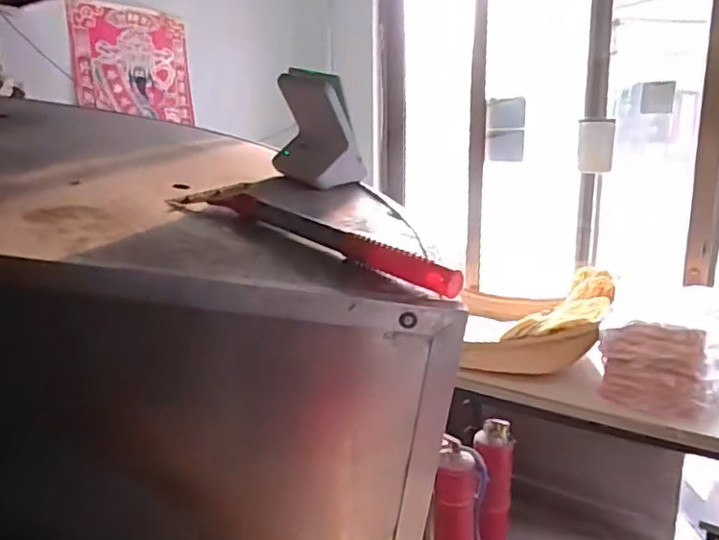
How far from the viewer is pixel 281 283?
0.484 m

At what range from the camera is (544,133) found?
84.48 inches

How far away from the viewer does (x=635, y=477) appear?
2076mm

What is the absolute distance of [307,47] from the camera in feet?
7.835

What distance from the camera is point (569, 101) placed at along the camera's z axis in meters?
2.073

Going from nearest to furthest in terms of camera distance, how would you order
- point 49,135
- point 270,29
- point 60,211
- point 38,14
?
point 60,211 < point 49,135 < point 38,14 < point 270,29

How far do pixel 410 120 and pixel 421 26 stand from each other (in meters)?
0.347

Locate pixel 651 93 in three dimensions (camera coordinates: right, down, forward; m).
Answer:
(0.947, -0.572, 1.960)

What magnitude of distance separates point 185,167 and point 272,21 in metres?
1.716

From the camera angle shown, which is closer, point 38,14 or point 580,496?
point 38,14

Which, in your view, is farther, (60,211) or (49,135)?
(49,135)

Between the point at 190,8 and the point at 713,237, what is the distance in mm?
1937

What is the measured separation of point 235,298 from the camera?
0.473 metres

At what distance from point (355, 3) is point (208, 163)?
1779 millimetres

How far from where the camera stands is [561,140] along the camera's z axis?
84.23 inches

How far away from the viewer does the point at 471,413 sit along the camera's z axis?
7.411 feet

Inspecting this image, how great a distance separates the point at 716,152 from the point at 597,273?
504mm

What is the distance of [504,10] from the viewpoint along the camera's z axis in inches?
79.10

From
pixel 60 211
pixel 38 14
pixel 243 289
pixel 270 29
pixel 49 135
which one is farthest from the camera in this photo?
pixel 270 29

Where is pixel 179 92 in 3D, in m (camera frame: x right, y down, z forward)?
(-0.601, -0.593, 1.989)

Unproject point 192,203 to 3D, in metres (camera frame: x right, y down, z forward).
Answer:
(-0.188, -0.075, 0.670)

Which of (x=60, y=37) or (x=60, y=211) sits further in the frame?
(x=60, y=37)

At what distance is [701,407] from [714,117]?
2.949 feet
